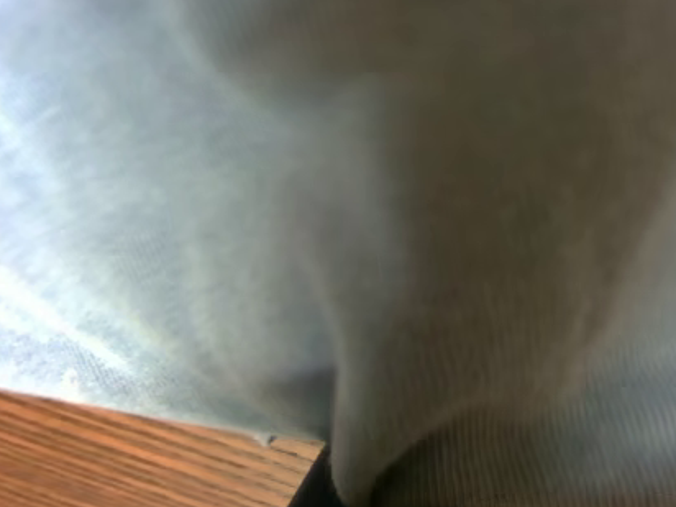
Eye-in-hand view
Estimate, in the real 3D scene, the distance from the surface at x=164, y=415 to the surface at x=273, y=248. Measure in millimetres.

45 mm

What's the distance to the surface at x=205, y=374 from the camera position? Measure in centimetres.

10.5 cm

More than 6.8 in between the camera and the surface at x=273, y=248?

no

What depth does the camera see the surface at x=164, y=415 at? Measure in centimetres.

11.1 cm

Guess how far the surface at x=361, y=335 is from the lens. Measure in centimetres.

9.3 cm

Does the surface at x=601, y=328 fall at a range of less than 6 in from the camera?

yes

